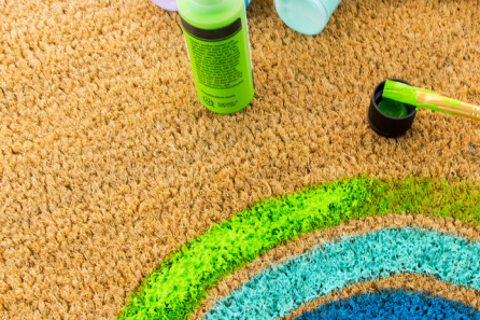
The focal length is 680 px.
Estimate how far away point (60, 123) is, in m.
0.441
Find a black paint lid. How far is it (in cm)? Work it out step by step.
Position in the image: (386, 120)
Edge pixels: (375, 88), (399, 135)
Size in pixels = sqrt((399 - 375)^2 + (135 - 88)^2) = 53 px
Actual size ≈ 3.3 cm
Distance from the camera = focal length * actual size / size in pixels = 680 * 3.3 / 53 = 42.3 cm
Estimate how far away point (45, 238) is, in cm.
41.4
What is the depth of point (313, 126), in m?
0.444
